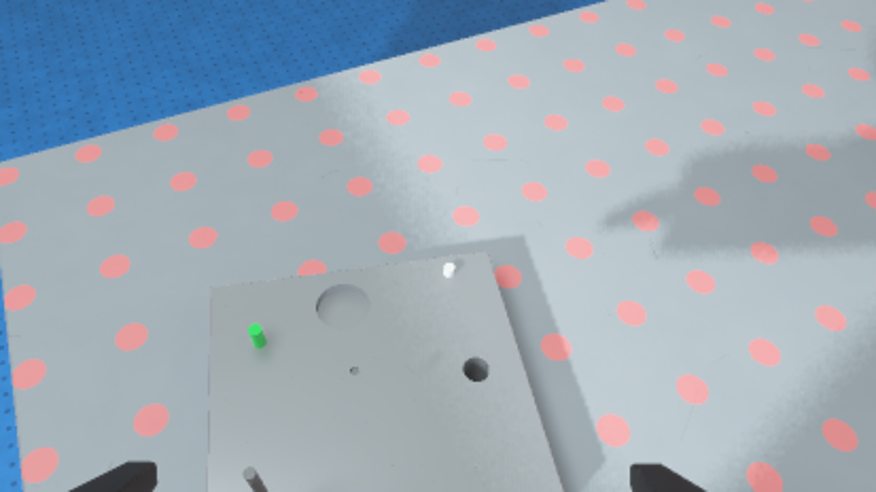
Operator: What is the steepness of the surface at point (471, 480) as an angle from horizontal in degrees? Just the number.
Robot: 0
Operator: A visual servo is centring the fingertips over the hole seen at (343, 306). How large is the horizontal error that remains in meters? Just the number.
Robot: 0.138
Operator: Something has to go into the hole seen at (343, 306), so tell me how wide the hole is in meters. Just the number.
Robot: 0.029
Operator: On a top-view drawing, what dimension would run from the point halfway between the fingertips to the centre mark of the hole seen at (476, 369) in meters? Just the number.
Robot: 0.105
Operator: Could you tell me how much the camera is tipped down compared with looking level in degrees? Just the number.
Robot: 52
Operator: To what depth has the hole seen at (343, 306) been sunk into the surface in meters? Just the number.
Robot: 0.006
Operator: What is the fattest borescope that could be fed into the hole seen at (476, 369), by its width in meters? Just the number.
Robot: 0.014
